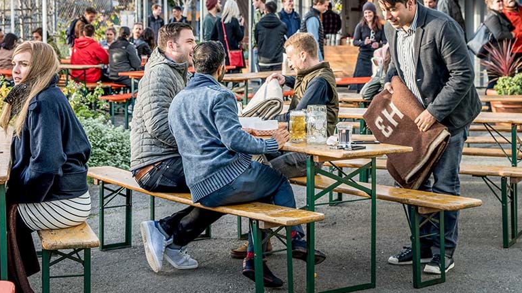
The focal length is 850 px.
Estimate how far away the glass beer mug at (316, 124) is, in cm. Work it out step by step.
Endpoints: (315, 104), (316, 143)
Physical size ≈ 24.1 cm
Size in pixels = √((316 − 315)² + (143 − 104)²) = 39 px
Depth = focal length × physical size ÷ size in pixels = 850 × 24.1 ÷ 39 = 525.3 cm
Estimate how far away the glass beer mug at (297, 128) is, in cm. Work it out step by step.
Endpoints: (297, 110), (298, 143)
Physical size ≈ 20.2 cm
Size in pixels = √((298 − 297)² + (143 − 110)²) = 33 px
Depth = focal length × physical size ÷ size in pixels = 850 × 20.2 ÷ 33 = 520.3 cm
